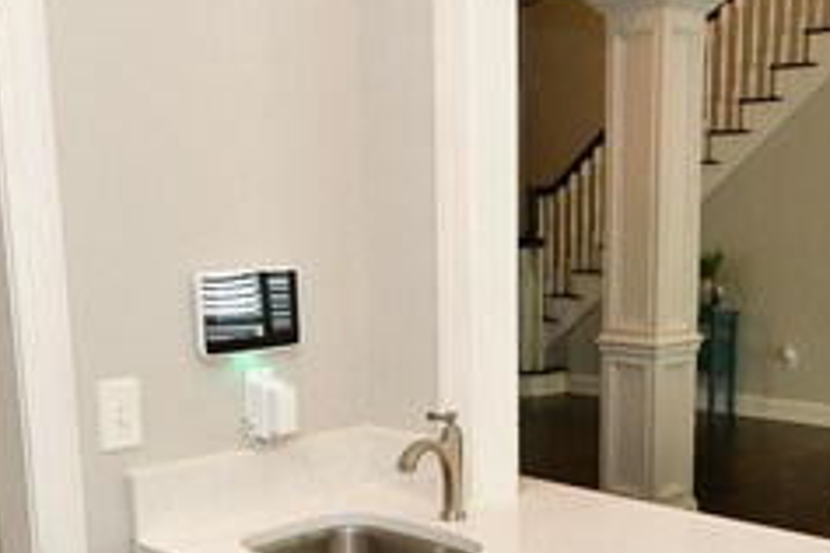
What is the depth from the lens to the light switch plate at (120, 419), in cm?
226.0
